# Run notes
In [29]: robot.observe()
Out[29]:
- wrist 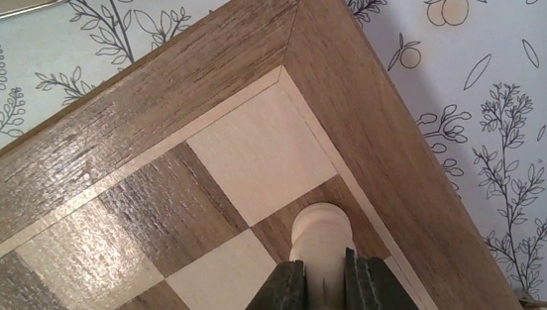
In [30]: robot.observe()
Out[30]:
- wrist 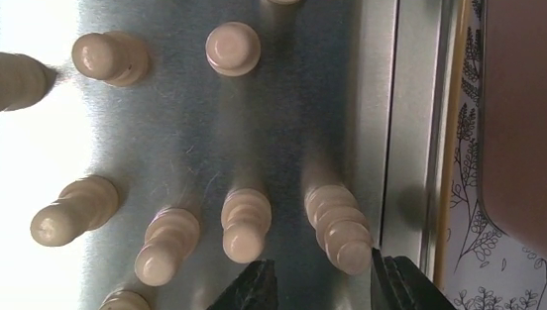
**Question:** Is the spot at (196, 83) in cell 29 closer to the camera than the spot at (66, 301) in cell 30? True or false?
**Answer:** true

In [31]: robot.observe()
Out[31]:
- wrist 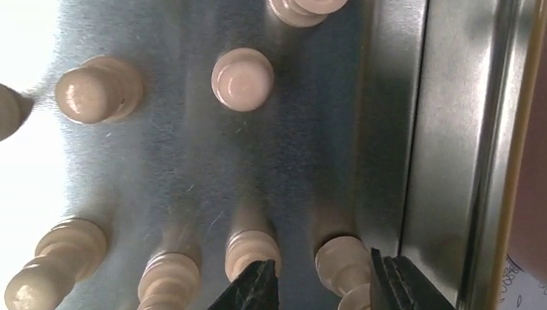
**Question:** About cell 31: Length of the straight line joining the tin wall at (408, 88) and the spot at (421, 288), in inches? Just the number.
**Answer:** 2.6

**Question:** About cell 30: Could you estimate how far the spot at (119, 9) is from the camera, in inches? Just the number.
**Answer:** 5.1

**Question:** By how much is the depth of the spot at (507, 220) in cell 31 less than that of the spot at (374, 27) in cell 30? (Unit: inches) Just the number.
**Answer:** 2.1

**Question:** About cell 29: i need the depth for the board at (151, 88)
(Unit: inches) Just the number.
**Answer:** 4.5

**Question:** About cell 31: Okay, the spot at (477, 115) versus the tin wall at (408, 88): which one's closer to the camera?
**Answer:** spot at (477, 115)

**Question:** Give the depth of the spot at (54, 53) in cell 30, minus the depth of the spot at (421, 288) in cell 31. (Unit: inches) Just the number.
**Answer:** 2.3

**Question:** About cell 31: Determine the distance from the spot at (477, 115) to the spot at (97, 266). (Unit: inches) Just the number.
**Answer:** 4.1

